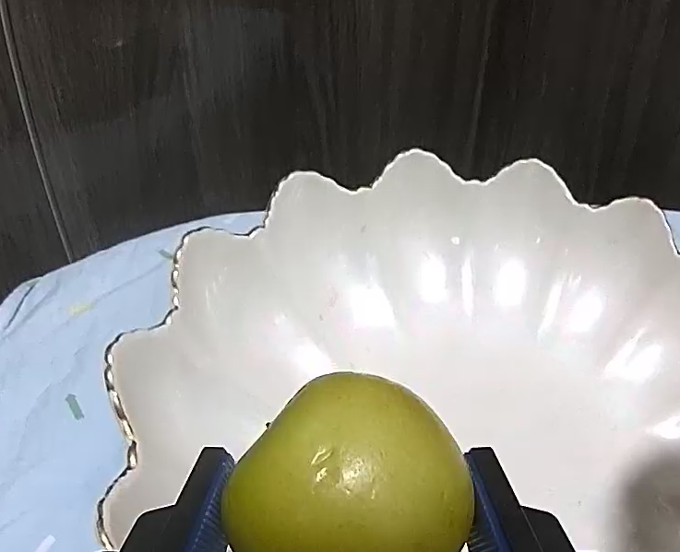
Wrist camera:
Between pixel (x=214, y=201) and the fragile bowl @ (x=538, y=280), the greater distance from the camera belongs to pixel (x=214, y=201).
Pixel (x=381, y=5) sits 42 cm from the camera.
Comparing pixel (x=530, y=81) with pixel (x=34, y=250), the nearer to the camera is pixel (x=34, y=250).
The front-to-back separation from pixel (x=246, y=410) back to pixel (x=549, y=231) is 5 cm.
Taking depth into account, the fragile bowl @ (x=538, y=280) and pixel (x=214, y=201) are 25 cm apart.
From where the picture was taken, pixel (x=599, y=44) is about 44 cm away.
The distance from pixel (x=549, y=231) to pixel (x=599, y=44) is 28 cm.
